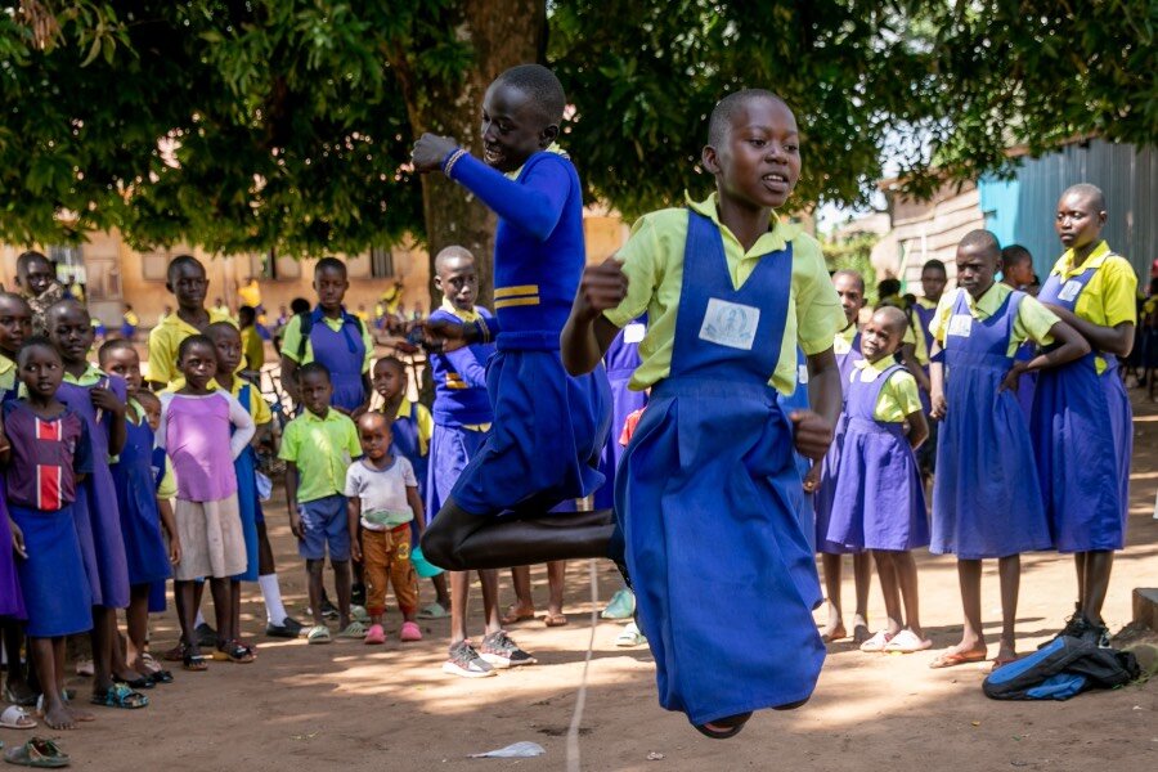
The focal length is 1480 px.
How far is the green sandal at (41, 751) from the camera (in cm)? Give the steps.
Edge pixels: (3, 755), (71, 760)
Real span: about 26.1 cm
Span in pixels = sqrt((71 - 3)^2 + (760 - 755)^2) = 68 px
Depth = focal length * real span / span in pixels = 1480 * 26.1 / 68 = 568.1 cm
